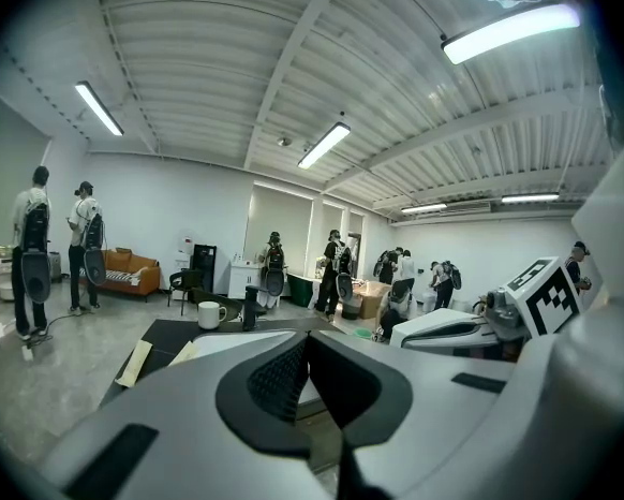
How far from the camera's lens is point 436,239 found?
13.297ft

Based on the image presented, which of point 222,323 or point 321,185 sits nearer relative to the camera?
point 222,323

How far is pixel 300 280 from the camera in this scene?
3.223m

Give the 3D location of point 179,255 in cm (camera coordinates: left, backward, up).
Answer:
(229.2, -231.4, -9.7)

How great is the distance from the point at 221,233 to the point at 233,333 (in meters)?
2.892

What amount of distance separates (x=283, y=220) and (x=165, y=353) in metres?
3.539

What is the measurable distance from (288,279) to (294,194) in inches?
79.90

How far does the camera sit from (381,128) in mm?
1824

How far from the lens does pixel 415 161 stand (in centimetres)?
236.7

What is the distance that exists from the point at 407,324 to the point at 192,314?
2732 mm

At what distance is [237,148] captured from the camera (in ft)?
8.373

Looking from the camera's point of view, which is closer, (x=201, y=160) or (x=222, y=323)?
(x=222, y=323)

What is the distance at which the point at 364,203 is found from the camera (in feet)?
14.749

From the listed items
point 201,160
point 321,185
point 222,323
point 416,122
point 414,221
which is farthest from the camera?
point 414,221

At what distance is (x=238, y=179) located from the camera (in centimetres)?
308.2

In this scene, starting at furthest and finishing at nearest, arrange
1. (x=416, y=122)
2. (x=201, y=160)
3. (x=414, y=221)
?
(x=414, y=221) → (x=201, y=160) → (x=416, y=122)

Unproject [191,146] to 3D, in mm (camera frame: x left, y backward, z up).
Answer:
(2276, -2327, 2007)

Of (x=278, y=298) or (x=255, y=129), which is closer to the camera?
(x=255, y=129)

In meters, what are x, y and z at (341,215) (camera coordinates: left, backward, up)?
(-0.844, -4.545, 0.995)

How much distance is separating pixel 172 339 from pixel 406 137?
3.036 m

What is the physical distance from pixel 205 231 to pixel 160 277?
1263 mm

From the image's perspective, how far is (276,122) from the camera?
6.310ft

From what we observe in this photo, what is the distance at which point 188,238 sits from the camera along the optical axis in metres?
2.424
